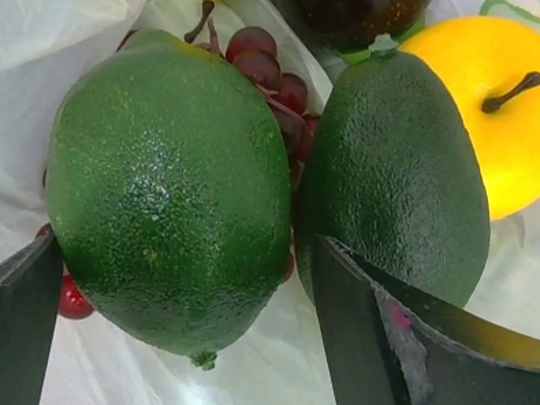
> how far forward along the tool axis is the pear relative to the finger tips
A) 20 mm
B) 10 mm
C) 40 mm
C
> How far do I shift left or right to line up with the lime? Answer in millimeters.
3 mm to the left
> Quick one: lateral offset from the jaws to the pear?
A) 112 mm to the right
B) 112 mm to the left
A
